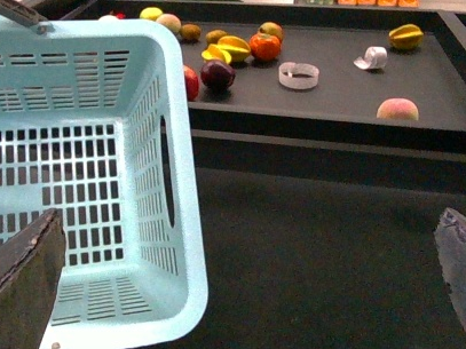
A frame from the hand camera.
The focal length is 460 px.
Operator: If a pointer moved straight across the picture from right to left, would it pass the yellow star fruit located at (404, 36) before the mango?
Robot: yes
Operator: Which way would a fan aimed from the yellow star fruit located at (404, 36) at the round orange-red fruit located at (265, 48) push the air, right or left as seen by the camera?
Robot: left
